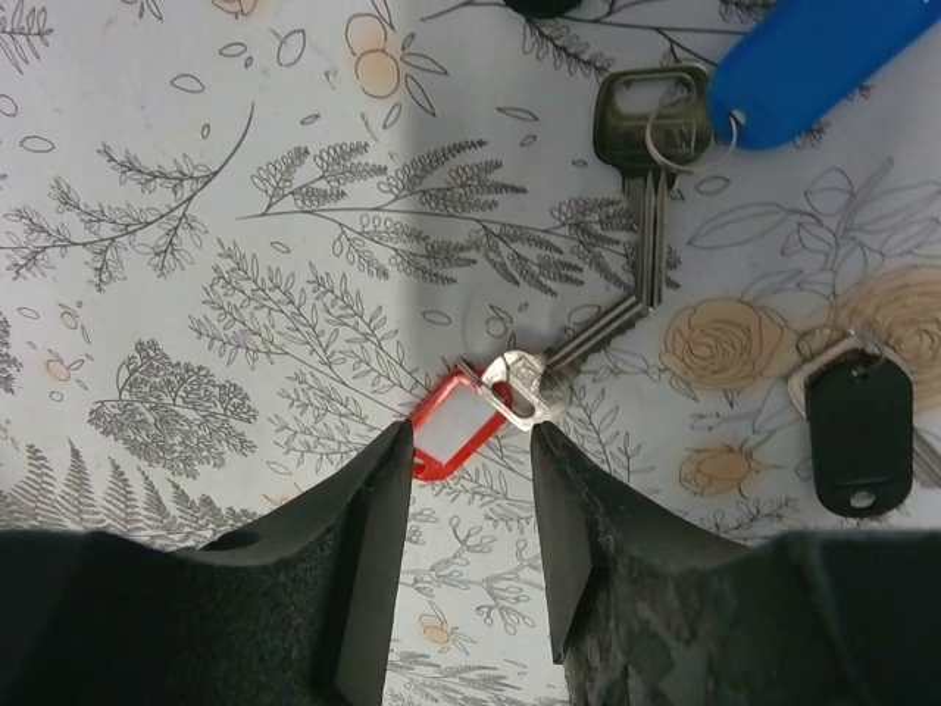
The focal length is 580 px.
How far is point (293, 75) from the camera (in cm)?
13.3
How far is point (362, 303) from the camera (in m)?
0.16
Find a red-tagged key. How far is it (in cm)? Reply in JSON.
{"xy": [452, 422], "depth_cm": 17.2}
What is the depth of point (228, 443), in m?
0.20
